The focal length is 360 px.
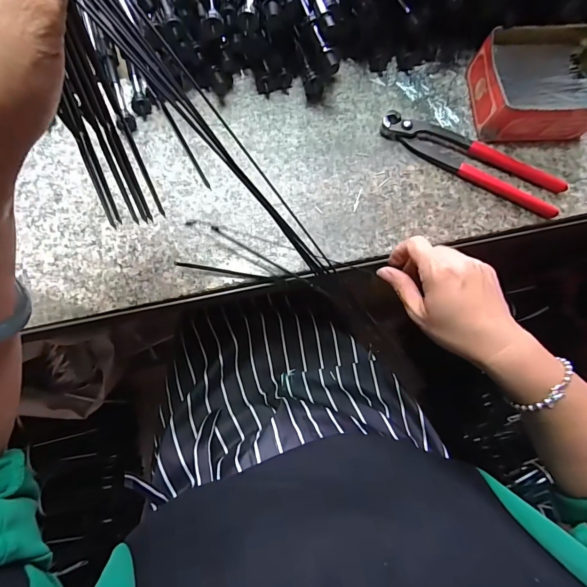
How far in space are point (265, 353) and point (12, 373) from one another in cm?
32.6

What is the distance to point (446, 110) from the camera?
0.410 meters

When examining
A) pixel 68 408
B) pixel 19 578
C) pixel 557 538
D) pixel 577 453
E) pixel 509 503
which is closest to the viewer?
pixel 19 578

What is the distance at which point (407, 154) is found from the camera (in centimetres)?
39.3

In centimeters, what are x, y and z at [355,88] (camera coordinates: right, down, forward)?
(6.6, -22.6, 41.0)

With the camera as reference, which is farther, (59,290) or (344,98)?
(344,98)

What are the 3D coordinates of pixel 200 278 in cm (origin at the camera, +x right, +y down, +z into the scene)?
(-9.2, -1.4, 34.6)

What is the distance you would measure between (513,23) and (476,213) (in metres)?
0.185

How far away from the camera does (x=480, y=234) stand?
37.9 centimetres

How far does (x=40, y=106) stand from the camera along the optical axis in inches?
5.06

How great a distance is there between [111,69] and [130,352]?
24.14 inches

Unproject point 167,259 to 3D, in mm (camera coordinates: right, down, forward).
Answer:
(-125, -33, 347)

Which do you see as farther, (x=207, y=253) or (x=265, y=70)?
(x=265, y=70)

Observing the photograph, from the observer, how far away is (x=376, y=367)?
503 mm

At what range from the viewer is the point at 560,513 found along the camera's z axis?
0.341m

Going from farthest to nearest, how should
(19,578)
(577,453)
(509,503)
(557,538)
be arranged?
(577,453) > (509,503) > (557,538) > (19,578)

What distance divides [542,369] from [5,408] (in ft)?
1.259

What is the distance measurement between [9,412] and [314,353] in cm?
36.6

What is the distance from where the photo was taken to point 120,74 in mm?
393

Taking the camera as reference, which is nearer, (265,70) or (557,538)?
(557,538)

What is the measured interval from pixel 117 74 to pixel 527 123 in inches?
17.08

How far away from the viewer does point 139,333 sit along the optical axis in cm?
84.9

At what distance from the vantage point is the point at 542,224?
0.387 metres
